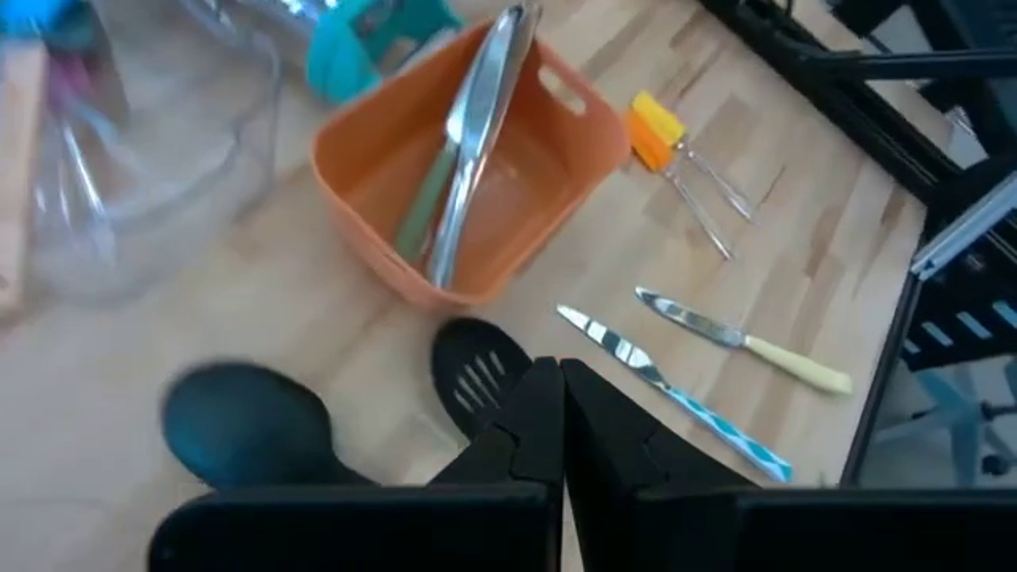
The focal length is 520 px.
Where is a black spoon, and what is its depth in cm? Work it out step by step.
Position in the image: (245, 420)
Endpoints: (162, 427), (329, 422)
Apparent span = sqrt((329 - 162)^2 + (427 - 422)^2) = 167 px
Physical span ≈ 8.9 cm
Distance from the camera = focal length * physical span / apparent span = 520 * 8.9 / 167 = 27.7 cm
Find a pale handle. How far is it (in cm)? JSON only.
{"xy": [831, 380], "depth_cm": 46.4}
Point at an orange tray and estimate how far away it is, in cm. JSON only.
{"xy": [563, 142], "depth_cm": 42.0}
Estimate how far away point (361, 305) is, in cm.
35.3
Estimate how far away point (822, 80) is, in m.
0.582
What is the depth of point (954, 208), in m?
0.575
